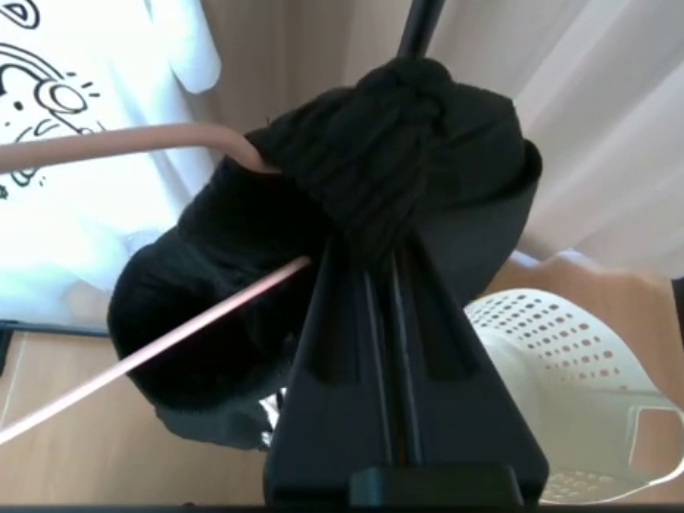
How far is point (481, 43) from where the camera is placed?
57.1cm

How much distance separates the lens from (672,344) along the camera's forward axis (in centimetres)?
124.7

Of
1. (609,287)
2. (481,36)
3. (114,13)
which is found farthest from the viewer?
(609,287)

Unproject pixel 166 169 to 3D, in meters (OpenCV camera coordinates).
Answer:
(-0.230, -0.114, 0.619)

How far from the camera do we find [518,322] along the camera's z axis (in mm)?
1040

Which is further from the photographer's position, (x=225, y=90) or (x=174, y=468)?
(x=174, y=468)

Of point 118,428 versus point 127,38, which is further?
point 118,428

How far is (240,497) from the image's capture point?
105.0cm

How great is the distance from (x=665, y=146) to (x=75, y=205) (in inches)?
32.99

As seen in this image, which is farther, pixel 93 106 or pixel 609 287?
pixel 609 287

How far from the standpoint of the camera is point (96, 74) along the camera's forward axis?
433mm

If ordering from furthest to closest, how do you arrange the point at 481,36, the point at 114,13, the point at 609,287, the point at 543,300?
the point at 609,287 > the point at 543,300 > the point at 481,36 > the point at 114,13

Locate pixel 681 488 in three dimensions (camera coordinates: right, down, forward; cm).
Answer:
(82.1, 56.2, 114.1)

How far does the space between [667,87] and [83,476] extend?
1.272 metres

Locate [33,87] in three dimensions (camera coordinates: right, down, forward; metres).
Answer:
(-0.293, -0.161, 0.441)

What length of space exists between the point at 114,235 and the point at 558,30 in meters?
0.686

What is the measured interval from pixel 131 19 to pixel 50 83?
4.00 inches

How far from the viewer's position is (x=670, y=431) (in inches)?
40.40

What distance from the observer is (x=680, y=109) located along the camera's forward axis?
1.985ft

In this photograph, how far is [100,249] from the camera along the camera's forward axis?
0.728m

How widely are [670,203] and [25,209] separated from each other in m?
1.025

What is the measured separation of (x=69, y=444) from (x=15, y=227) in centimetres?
74.3

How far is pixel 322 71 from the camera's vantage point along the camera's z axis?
0.619 metres
